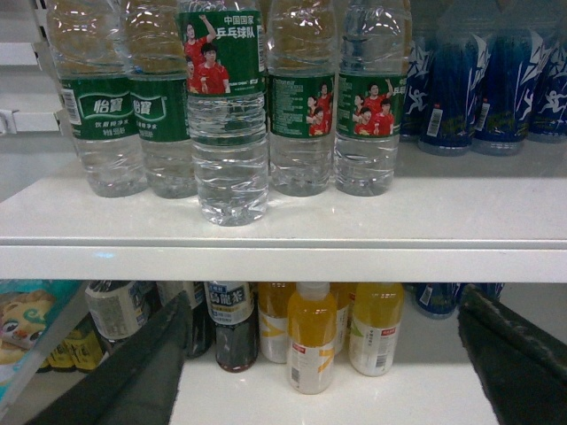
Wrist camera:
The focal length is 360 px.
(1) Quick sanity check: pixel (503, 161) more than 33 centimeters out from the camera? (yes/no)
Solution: yes
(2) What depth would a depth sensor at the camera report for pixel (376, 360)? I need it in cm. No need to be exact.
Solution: about 50 centimeters
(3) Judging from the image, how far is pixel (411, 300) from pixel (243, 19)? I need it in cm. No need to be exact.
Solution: about 57 centimeters
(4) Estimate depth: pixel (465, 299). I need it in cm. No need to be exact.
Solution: about 9 centimeters
